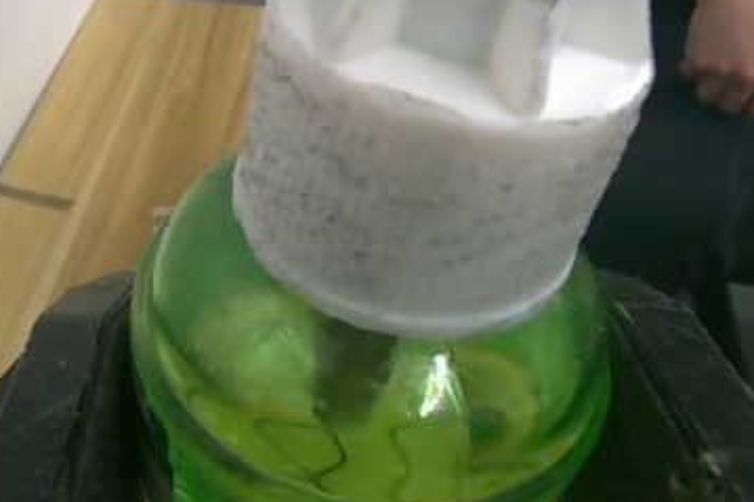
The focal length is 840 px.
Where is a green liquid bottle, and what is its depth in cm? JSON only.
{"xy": [347, 477], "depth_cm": 6.2}
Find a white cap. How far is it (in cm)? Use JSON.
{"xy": [454, 57], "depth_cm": 5.3}
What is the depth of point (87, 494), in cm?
6.2
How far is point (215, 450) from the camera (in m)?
0.065
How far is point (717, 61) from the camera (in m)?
0.732
